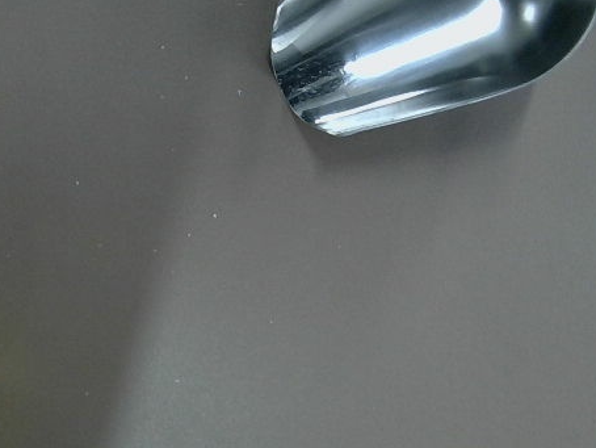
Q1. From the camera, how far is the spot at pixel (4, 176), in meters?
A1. approx. 0.296 m

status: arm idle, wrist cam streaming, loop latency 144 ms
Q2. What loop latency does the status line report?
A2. 144 ms

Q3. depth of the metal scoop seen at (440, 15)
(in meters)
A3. approx. 0.288 m

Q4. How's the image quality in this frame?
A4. It's dim and slightly grainy.

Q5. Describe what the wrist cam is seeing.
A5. A shiny metal scoop lies at the top right of a mostly bare grey-brown surface dotted with small pale specks.

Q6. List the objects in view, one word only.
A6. scoop

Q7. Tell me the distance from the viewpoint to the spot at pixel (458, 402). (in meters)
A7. approx. 0.323 m

